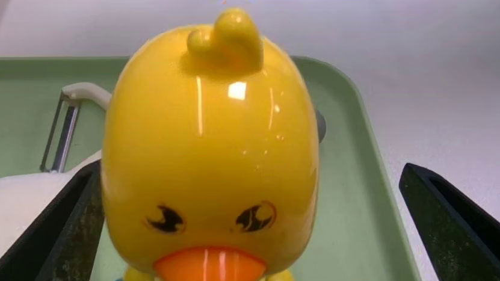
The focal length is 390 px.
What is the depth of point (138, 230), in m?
0.073
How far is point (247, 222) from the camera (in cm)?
7.0
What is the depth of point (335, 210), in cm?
18.8
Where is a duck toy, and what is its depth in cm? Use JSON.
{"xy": [209, 177], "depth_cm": 6.5}
